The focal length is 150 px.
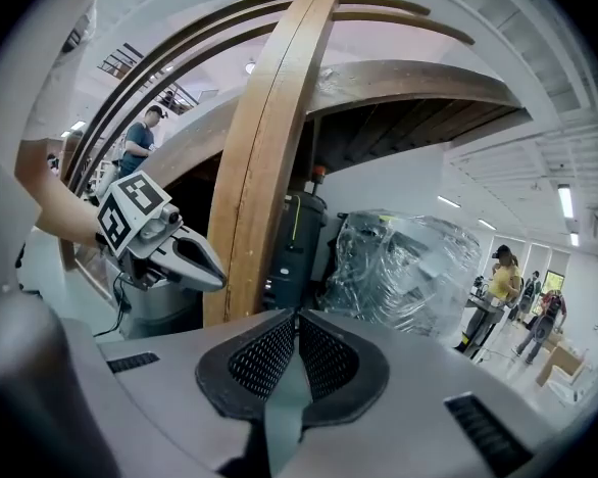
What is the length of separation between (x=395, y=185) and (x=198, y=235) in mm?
2027

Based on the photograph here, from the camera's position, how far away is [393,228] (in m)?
0.487

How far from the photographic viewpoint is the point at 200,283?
17.7 cm

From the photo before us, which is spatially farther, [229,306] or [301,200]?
[301,200]

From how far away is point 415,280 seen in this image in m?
0.470

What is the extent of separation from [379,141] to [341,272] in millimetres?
1080

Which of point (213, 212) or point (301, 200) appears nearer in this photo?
point (213, 212)

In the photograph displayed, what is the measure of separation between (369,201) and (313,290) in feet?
4.027

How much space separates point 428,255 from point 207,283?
635 millimetres

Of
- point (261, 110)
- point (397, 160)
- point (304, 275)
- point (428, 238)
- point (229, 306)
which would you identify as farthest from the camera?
point (397, 160)

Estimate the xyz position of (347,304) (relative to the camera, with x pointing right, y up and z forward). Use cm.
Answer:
(23.7, -32.3, 70.6)

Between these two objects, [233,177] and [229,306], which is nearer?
[233,177]

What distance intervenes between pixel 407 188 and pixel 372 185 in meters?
0.490

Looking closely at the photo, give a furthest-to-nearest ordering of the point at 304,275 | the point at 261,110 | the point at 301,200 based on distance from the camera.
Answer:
the point at 304,275 → the point at 301,200 → the point at 261,110

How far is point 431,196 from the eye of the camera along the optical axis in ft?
5.377

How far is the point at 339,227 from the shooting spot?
1.692 m

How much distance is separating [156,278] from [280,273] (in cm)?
86.1

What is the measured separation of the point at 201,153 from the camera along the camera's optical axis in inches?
18.09

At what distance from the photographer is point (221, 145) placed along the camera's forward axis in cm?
45.3

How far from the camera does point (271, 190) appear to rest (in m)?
0.326

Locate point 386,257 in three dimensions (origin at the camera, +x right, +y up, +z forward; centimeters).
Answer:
(32.6, -7.2, 53.0)

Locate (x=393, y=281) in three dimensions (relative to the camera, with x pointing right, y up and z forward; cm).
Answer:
(34.9, -15.9, 51.0)

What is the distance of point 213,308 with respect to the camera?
393 millimetres
